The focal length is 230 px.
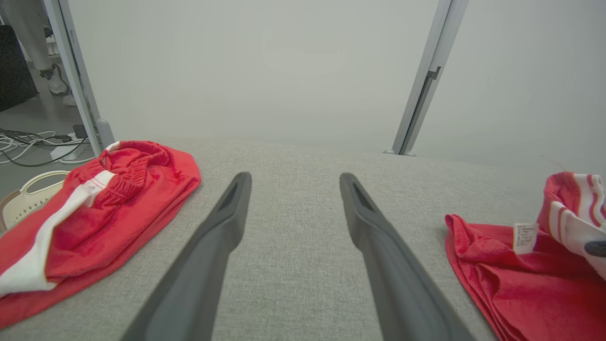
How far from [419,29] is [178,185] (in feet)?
2.133

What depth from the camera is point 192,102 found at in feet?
2.343

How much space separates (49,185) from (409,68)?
1.060 metres

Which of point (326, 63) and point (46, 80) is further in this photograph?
point (46, 80)

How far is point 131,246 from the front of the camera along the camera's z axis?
20.5cm

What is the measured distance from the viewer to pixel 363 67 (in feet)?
2.066

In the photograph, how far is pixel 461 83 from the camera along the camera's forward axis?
63.1 centimetres

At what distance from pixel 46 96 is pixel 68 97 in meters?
0.174

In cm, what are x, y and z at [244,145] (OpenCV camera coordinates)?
(-10.3, -3.6, 42.4)

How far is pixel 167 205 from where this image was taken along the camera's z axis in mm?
243

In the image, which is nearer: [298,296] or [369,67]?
[298,296]

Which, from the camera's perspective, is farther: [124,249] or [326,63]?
[326,63]

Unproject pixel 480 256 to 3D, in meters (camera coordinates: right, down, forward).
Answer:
(0.167, 0.085, 0.211)

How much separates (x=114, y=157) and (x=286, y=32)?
0.494 meters

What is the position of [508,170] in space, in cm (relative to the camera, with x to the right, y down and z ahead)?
(38.3, 0.9, 41.7)

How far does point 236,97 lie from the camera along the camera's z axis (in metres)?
0.696

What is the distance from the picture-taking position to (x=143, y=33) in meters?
0.618

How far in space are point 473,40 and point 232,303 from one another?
76.8cm

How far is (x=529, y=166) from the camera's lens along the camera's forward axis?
0.731 meters

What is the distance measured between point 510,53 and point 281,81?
615 mm

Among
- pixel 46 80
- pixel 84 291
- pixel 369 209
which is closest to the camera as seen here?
pixel 369 209

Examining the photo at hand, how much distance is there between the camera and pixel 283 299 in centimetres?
18.8

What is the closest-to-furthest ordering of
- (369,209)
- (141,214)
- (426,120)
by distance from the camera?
(369,209) → (141,214) → (426,120)
